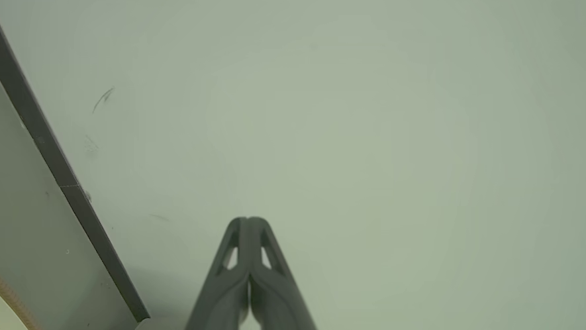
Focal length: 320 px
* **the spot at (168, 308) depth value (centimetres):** 78
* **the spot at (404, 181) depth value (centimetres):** 59
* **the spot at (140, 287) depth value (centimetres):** 75
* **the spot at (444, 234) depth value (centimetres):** 63
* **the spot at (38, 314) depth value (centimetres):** 50
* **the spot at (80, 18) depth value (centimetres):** 47
